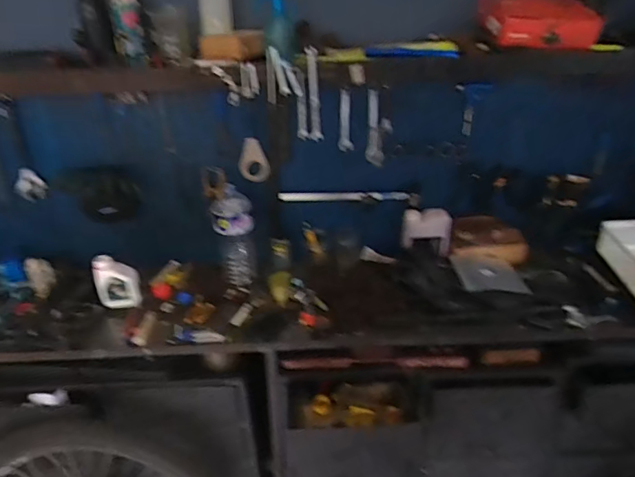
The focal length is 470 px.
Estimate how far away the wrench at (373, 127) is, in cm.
131.2
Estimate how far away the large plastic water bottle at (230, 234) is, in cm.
135.9
